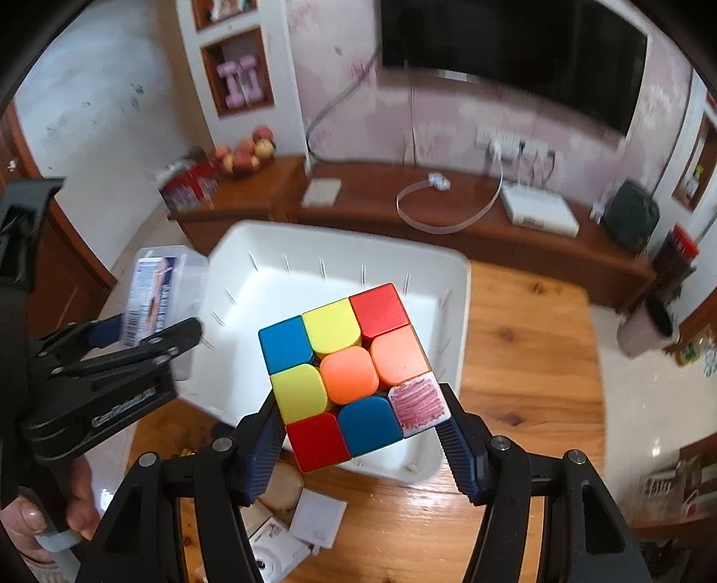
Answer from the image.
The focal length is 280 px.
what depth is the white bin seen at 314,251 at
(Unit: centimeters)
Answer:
Close to 35.1 centimeters.
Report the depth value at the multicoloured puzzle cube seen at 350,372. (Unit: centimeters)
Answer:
8.7 centimeters from the camera.
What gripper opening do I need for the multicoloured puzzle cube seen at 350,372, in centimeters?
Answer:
Around 5.1 centimeters across.
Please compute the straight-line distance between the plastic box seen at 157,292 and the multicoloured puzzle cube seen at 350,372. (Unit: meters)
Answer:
0.139 meters
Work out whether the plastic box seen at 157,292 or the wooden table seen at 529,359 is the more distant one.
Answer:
That's the wooden table.
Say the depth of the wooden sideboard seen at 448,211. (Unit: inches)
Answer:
Close to 35.1 inches.
